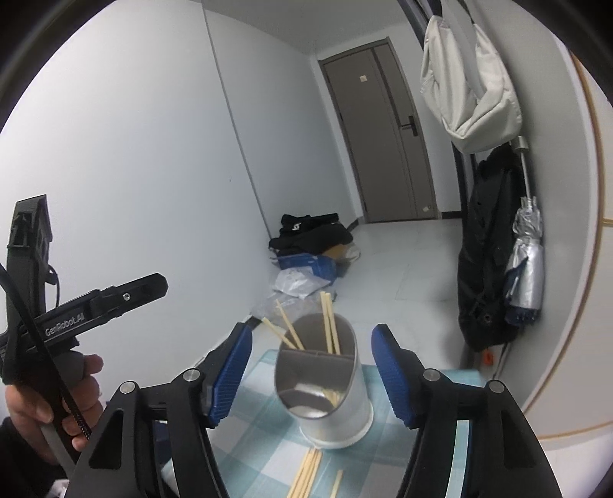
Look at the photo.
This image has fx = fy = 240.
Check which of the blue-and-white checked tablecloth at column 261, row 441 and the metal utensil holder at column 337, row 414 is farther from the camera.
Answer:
The blue-and-white checked tablecloth.
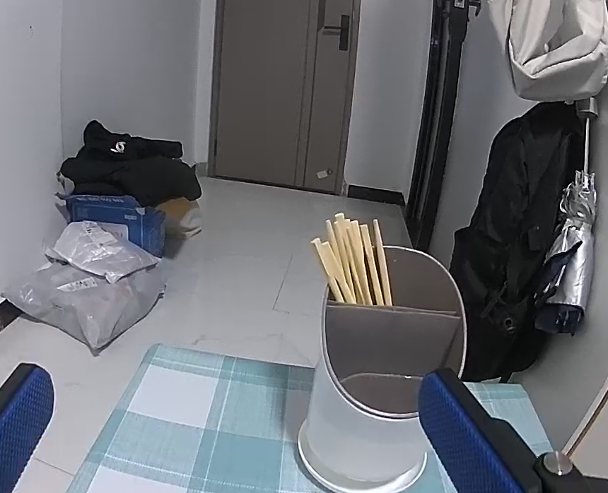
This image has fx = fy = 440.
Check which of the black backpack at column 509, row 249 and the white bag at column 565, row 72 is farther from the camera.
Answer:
The black backpack.
